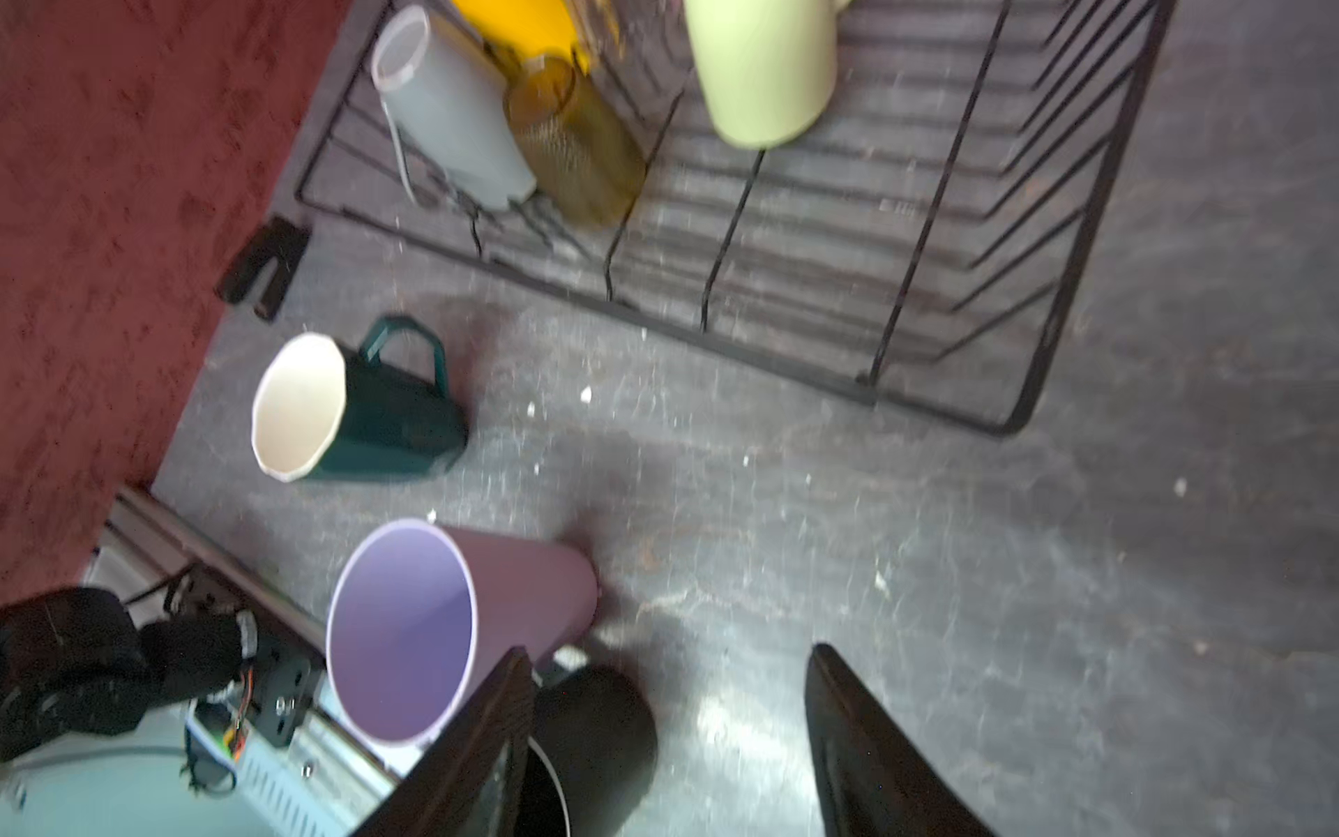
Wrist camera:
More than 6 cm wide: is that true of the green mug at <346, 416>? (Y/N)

Y

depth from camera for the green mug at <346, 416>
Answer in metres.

0.272 m

